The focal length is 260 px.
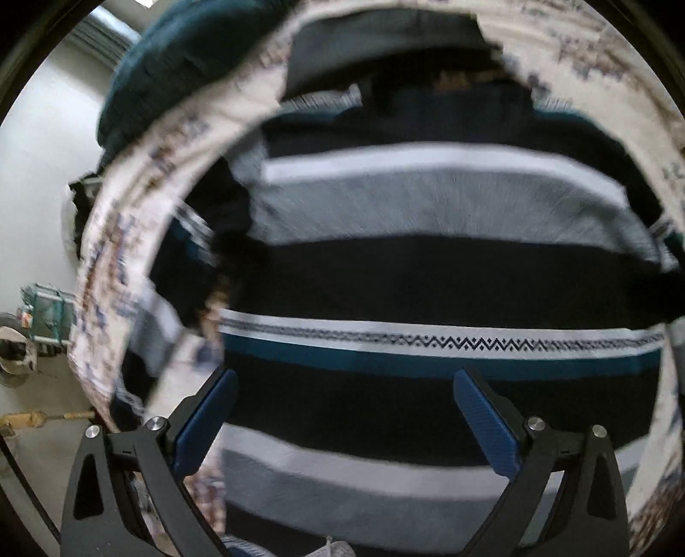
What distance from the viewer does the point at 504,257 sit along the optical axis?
169 millimetres

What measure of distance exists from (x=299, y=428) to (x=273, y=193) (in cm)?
21.7

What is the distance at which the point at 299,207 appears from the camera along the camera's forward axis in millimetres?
231

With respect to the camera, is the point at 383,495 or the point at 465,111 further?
the point at 465,111

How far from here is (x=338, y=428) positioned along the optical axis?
0.580 feet

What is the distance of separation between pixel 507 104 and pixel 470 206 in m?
0.15

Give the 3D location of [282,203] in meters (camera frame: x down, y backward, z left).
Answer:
(-0.082, -0.237, 0.058)

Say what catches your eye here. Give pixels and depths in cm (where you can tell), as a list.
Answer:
- cream floral cover (129, 240): 35.0 cm
- striped sweater (428, 274): 18.4 cm
- pale floor (36, 193)
- teal cushion (180, 56)

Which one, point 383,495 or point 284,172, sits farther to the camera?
point 284,172

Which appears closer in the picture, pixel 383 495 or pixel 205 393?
pixel 205 393

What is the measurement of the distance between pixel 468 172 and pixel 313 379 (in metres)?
0.21

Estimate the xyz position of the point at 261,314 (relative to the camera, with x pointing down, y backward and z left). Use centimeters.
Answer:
(2.1, -21.9, 7.1)

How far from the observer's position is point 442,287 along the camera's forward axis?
0.18 meters

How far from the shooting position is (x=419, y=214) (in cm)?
19.5

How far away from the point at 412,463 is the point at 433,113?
31.2cm

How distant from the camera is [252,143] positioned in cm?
26.9

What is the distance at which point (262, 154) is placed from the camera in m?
0.26

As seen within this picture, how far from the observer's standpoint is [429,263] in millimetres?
186
